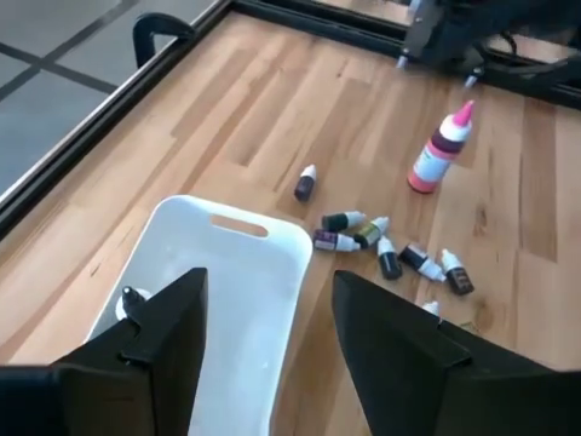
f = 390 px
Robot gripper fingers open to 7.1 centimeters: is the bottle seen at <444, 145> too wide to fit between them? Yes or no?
no
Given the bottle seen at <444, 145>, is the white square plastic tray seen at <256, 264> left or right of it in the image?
left
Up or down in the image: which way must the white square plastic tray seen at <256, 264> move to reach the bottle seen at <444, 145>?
up
